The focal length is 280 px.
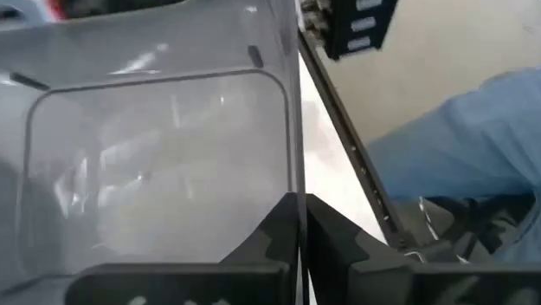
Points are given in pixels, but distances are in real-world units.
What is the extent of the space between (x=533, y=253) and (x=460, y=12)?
147.1 centimetres

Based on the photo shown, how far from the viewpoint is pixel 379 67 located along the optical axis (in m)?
1.316

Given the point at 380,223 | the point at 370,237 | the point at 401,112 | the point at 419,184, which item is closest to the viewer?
the point at 370,237

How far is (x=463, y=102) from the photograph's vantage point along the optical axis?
482mm

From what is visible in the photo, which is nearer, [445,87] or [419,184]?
[419,184]

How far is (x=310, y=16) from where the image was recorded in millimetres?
498

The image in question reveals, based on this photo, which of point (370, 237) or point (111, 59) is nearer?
point (370, 237)

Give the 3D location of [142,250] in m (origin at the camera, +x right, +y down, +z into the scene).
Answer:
(-0.108, 0.083, 0.237)

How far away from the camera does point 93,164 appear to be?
26.9 cm

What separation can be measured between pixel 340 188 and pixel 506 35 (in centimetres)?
165.3

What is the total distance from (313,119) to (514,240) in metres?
0.422

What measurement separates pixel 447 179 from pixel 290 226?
527 millimetres

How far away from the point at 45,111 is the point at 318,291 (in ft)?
1.007

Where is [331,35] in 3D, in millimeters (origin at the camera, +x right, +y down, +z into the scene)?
(114, -217, 518)

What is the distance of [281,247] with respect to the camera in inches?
2.53

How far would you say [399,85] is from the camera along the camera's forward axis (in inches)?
49.71

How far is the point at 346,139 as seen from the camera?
296 mm

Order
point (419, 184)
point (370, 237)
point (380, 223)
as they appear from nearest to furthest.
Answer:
point (370, 237)
point (380, 223)
point (419, 184)

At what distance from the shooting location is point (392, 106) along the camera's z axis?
1216mm

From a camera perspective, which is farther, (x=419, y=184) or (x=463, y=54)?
(x=463, y=54)

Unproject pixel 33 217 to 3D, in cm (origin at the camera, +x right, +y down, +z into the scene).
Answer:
(-20.5, 5.7, 24.2)

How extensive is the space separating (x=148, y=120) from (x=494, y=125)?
514mm

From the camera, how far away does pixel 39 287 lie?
0.729 ft
